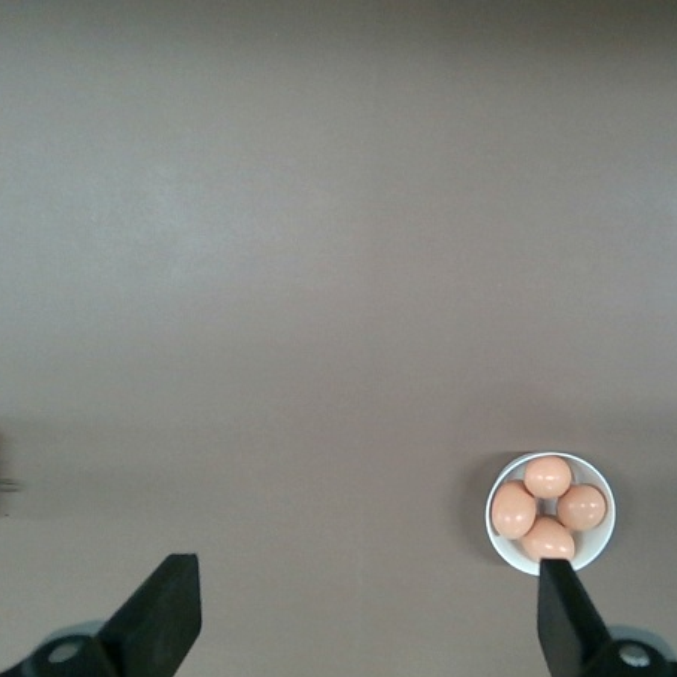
To be level with the round white bowl seen at (603, 507), the gripper must still advance 35 centimetres.
Relative to the gripper, the round white bowl seen at (603, 507) is on the right.
